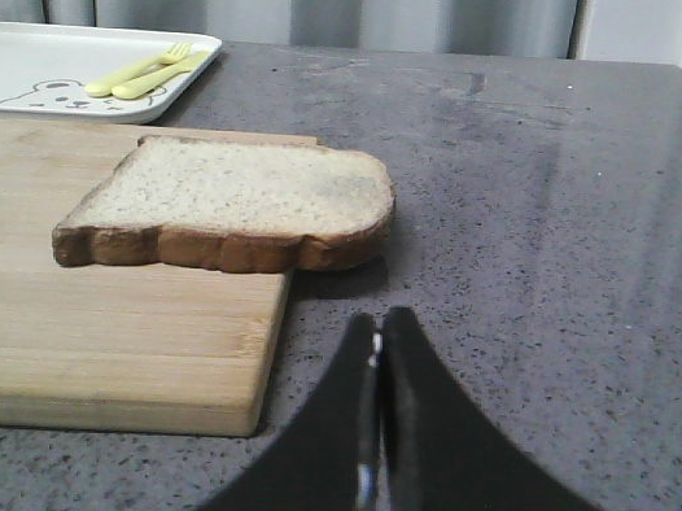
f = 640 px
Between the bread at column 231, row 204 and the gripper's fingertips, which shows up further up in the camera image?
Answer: The bread at column 231, row 204
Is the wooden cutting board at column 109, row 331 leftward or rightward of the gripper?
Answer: Left
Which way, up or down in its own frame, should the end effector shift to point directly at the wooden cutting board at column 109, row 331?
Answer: Down
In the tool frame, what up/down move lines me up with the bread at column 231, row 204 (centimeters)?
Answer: Down 3.8 cm
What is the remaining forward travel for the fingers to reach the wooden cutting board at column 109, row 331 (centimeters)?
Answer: 9.7 cm
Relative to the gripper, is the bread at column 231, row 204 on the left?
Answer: Yes
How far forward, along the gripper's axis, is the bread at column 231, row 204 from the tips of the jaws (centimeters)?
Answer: 16.8 cm
